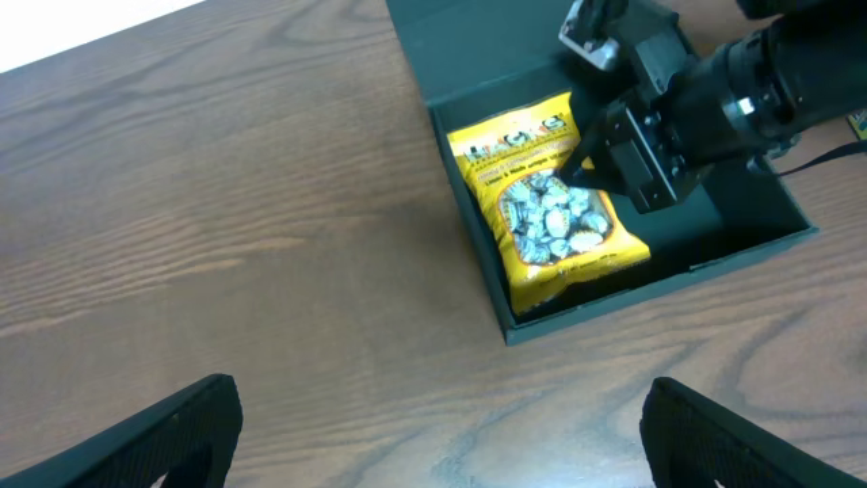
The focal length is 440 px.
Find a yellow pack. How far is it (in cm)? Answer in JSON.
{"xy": [564, 239], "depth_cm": 33.7}
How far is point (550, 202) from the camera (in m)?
0.346
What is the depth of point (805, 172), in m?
0.356
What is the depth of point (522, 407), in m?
0.334
